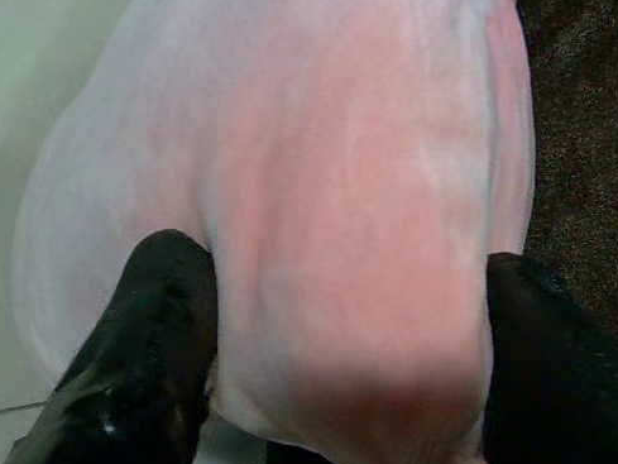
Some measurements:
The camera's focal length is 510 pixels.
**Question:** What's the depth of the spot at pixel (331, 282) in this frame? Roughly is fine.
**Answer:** 7 centimeters

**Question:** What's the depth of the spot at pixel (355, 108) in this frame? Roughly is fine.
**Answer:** 8 centimeters

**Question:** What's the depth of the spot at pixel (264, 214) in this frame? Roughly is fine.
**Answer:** 8 centimeters

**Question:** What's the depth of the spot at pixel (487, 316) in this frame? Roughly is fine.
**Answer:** 8 centimeters

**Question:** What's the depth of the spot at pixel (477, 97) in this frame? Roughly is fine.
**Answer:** 8 centimeters

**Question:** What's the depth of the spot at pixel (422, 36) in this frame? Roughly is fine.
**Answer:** 8 centimeters

